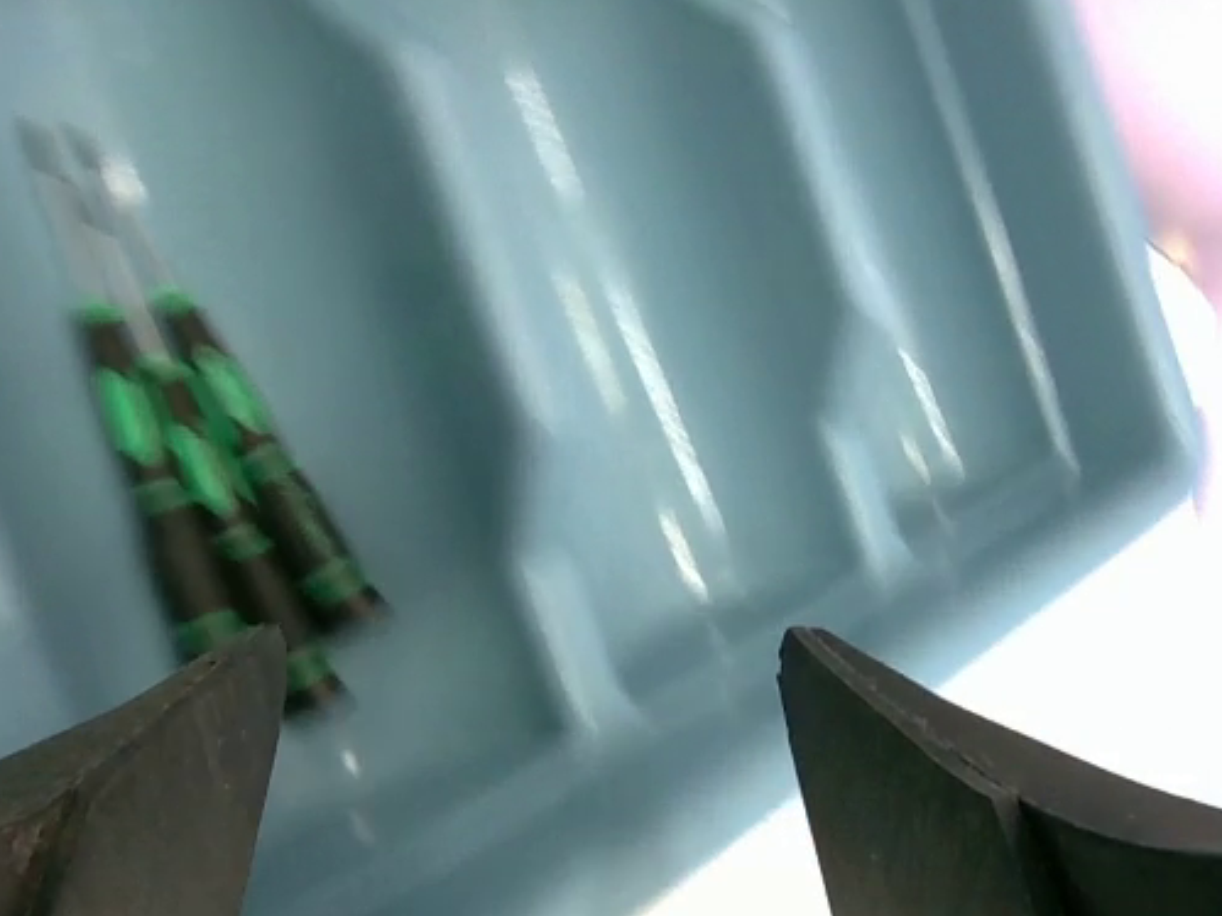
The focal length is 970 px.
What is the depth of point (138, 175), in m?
0.249
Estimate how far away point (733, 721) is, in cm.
22.9
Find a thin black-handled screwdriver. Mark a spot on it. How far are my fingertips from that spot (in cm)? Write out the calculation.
Where the fingertips would meet: at (530, 652), depth ≈ 14.9 cm
Thin black-handled screwdriver: at (339, 591), depth ≈ 24.7 cm
Ahead = object depth - fingertip depth = 24.7 - 14.9 = 9.8 cm
Right of the fingertips ≈ -5.0 cm
Down from the fingertips ≈ 0.0 cm
Total distance = √(ahead² + right² + down²) = √(9.8² + (-5.0)² + 0.0²) = 11.0 cm
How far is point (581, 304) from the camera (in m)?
0.315
